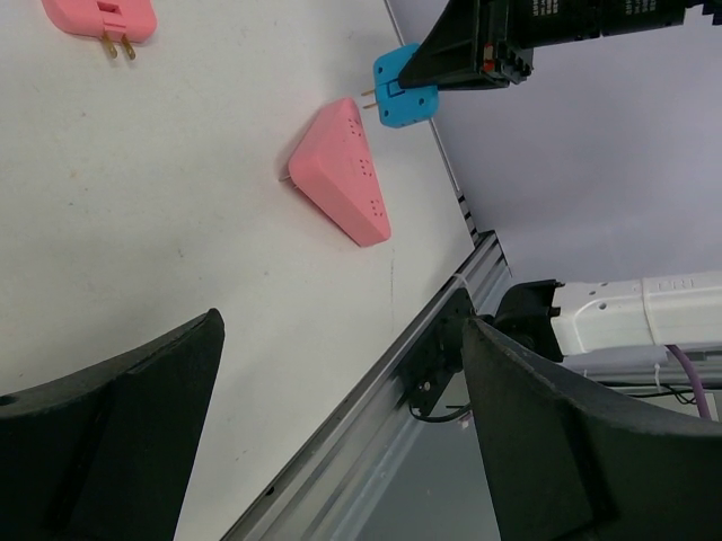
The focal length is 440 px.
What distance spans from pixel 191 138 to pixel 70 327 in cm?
16.1

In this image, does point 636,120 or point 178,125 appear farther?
point 636,120

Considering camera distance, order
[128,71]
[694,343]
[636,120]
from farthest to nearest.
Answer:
1. [636,120]
2. [694,343]
3. [128,71]

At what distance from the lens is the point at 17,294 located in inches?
9.08

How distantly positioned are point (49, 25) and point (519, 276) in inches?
28.05

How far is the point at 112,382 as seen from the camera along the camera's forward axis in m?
0.09

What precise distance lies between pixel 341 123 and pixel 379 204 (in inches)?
3.47

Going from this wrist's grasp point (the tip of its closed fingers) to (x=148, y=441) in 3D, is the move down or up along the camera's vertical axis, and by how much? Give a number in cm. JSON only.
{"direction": "down", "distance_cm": 2.0}

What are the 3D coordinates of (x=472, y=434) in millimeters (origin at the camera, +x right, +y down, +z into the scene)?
(148, 211, 576)

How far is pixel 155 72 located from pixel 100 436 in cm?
31.1

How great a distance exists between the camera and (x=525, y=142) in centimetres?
67.3

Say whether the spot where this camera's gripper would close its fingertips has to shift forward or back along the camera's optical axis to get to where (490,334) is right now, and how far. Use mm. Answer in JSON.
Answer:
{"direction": "back", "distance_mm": 25}

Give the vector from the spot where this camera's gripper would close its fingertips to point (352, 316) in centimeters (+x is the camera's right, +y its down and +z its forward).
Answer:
(-0.1, 2.4, 28.7)

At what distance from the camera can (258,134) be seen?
1.261ft

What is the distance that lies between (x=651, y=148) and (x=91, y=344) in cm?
68.2

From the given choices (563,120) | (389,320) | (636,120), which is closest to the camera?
(389,320)

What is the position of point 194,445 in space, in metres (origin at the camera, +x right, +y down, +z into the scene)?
(-0.048, 0.050, 0.127)

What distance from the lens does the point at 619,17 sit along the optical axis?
0.29 m

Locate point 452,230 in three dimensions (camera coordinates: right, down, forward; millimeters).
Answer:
(137, -63, 647)

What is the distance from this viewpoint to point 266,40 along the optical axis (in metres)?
0.41

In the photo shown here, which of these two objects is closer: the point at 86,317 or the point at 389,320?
the point at 86,317

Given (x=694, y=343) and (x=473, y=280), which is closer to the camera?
(x=694, y=343)

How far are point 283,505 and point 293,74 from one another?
0.39 metres

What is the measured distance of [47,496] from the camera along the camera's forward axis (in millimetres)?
68

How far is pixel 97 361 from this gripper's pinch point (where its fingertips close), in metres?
0.18

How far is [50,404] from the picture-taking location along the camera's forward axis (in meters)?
0.07

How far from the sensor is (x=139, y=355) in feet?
0.34
